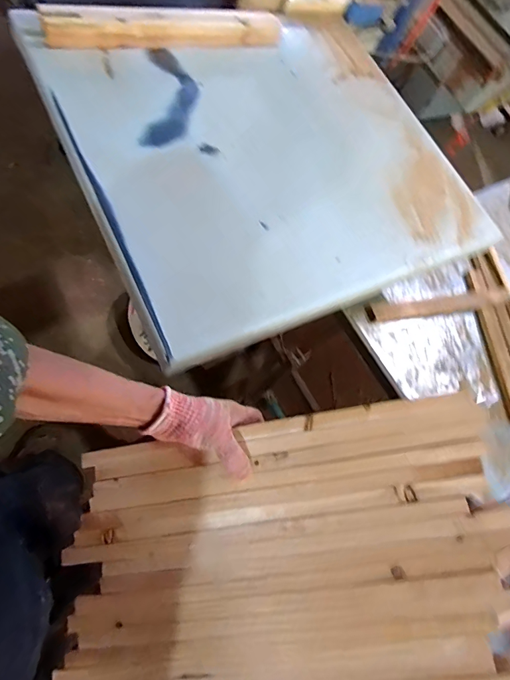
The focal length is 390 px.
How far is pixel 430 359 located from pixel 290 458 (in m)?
0.742

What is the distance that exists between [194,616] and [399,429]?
1.076 ft

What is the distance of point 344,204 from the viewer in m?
0.927

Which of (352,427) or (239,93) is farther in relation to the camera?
(239,93)

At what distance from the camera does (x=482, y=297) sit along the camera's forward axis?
116.3 cm

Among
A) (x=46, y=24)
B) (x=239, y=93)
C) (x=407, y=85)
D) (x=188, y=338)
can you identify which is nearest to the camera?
(x=188, y=338)

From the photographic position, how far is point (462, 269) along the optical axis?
1.257 meters

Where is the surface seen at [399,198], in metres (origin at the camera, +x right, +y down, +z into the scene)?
(0.355, -0.348, 0.954)

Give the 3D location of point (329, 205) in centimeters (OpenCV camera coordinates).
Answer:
(17.5, -31.7, 91.9)

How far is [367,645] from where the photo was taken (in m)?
0.438

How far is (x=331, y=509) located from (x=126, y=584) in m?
0.268

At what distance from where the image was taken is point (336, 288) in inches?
30.88

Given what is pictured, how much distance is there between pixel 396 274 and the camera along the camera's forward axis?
0.843 meters

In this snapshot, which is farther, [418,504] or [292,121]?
[292,121]

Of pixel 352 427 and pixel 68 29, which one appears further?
pixel 68 29

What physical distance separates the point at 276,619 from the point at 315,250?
2.066ft

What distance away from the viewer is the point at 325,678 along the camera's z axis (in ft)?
1.438

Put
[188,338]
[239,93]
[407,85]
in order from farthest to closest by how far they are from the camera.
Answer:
1. [407,85]
2. [239,93]
3. [188,338]

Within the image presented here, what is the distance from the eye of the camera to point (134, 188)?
728 millimetres

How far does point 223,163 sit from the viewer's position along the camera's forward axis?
0.813 meters

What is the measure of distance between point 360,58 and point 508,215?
2.755 ft

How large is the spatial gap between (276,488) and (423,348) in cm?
76.4

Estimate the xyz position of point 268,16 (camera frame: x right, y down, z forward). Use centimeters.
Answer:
(3.5, -81.6, 97.6)
